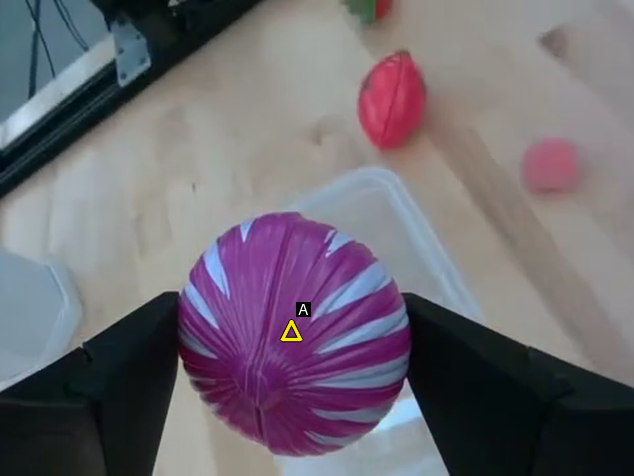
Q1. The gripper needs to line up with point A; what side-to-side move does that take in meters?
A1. 0.003 left

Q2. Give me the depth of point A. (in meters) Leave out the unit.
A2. 0.082

